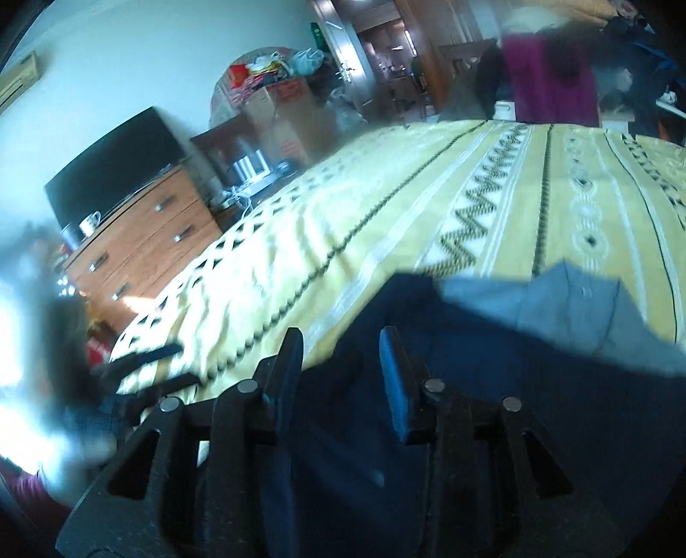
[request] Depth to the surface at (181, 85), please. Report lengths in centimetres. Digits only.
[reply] 118.9
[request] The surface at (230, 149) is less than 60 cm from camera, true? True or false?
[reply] false
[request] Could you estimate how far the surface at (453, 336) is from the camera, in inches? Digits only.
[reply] 10.2
